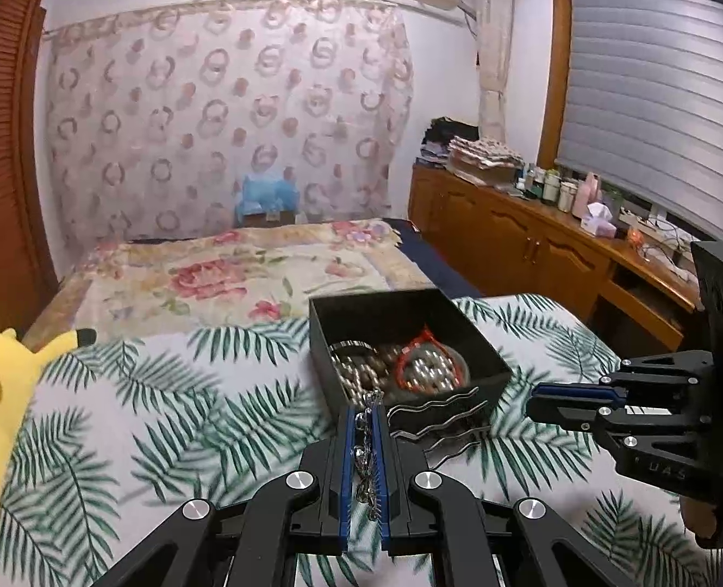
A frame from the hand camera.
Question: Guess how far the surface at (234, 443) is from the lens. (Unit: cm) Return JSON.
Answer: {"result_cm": 21.4}

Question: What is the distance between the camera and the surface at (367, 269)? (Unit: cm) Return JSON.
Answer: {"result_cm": 114.8}

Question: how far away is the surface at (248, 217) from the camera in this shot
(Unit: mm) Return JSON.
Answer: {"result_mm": 1778}

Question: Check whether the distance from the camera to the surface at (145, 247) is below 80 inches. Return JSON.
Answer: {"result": true}

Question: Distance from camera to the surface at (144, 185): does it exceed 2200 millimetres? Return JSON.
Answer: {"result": false}

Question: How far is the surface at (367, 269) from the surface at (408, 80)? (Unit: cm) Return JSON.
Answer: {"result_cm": 153.7}

